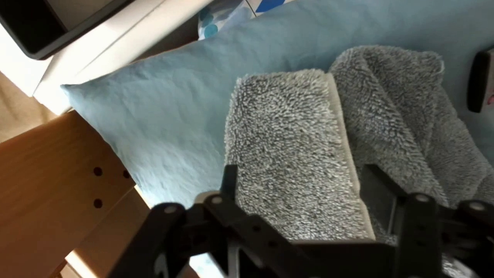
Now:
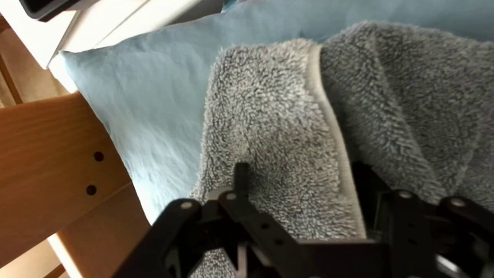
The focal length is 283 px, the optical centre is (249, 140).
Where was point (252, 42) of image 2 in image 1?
[244, 65]
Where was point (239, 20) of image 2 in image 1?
[228, 46]
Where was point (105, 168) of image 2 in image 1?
[105, 182]
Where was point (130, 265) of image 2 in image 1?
on the gripper
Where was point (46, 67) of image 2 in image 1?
[31, 95]
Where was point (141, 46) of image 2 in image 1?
[142, 75]
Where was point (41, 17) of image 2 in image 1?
[40, 57]
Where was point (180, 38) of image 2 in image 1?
[179, 65]
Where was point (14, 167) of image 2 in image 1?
[27, 196]
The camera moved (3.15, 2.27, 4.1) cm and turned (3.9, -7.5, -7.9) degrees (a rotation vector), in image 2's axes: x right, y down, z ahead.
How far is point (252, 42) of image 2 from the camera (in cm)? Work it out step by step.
Match in image 1: (244, 65)
Lens distortion: small
Without the rotation = (244, 65) rotated by (-3.9, 7.5, 7.9) degrees = (290, 87)
Disparity in y = 87 - 42 = 45 px
Pixels from centre = 87 - 140 = -53 px
Depth = (focal length · move down - pixels from centre · move ahead) / disparity = (283 · 2.27 - (-53) · 4.1) / 45 = (642.41 - (-217.3)) / 45 = 859.71 / 45 = 19.1 cm
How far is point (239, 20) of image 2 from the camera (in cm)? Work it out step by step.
Match in image 1: (228, 46)
Lens distortion: small
Without the rotation = (228, 46) rotated by (-3.9, 7.5, 7.9) degrees = (277, 67)
Disparity in y = 67 - 20 = 47 px
Pixels from centre = 67 - 140 = -73 px
Depth = (focal length · move down - pixels from centre · move ahead) / disparity = (283 · 2.27 - (-73) · 4.1) / 47 = (642.41 - (-299.3)) / 47 = 941.71 / 47 = 20.0 cm
